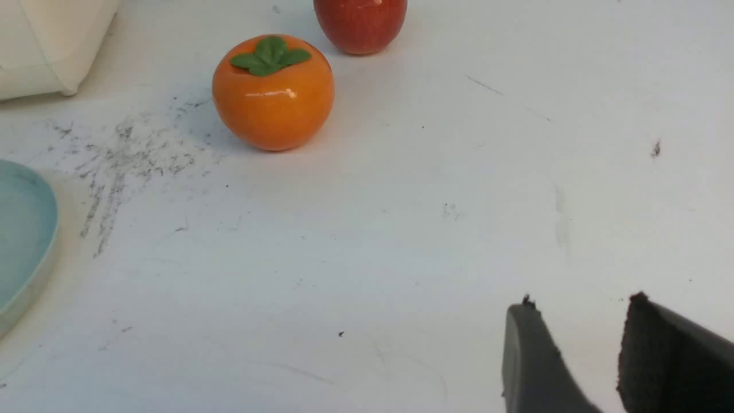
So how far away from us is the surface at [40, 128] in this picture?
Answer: The surface at [40, 128] sits about 411 mm away.
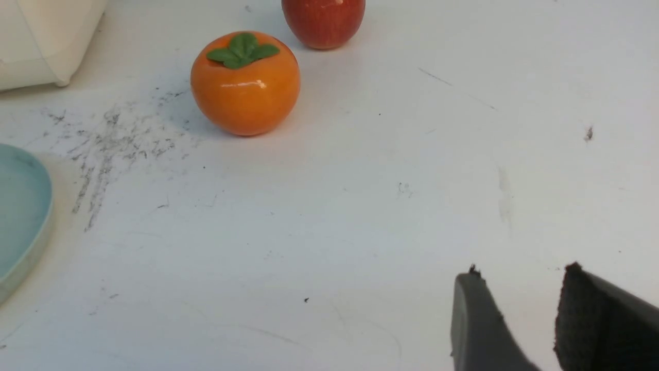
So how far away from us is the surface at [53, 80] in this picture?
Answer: The surface at [53, 80] sits about 417 mm away.
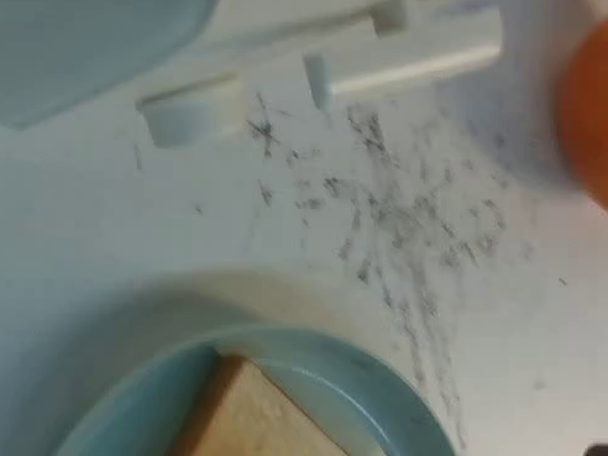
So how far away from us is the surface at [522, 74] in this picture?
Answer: The surface at [522, 74] sits about 474 mm away.
